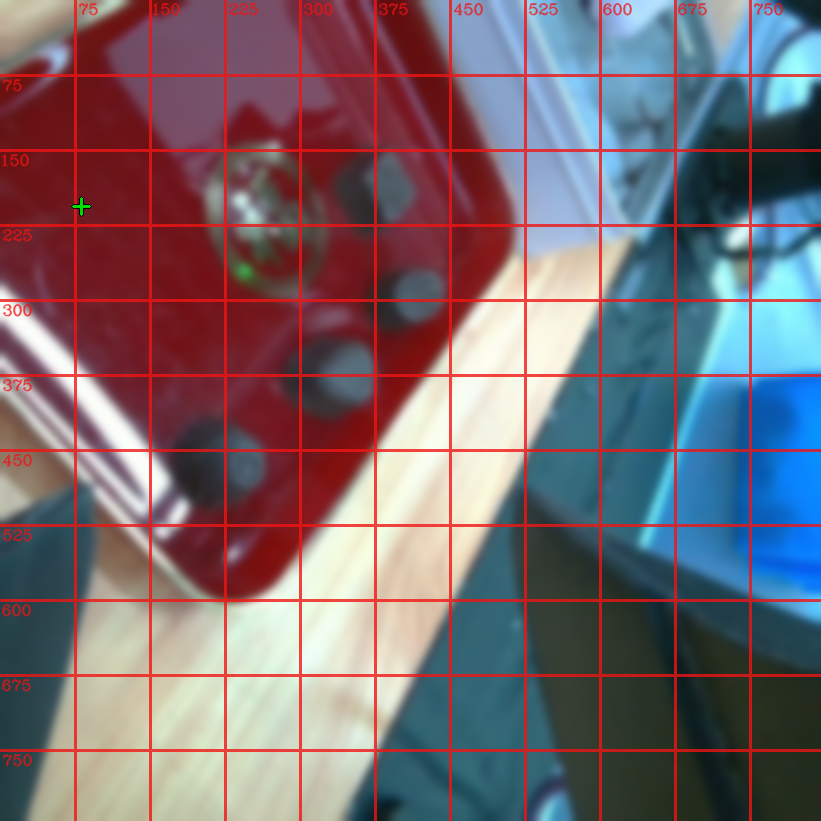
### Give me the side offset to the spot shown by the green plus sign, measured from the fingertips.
Left by 6.7 centimeters.

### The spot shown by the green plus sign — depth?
22.0 centimeters.

